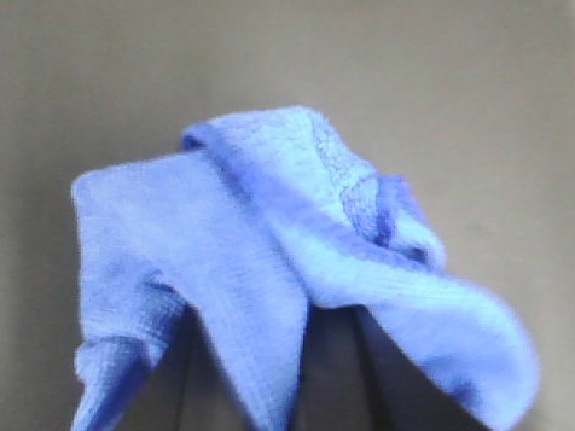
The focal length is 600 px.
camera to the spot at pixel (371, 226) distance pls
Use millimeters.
132 mm
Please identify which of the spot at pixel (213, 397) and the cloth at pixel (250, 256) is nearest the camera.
the spot at pixel (213, 397)
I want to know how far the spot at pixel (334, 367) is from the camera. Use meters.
0.091 m
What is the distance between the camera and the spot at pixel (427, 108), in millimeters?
161 mm
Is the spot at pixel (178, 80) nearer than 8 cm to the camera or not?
no
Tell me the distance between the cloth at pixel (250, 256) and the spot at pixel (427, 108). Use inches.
3.1 in
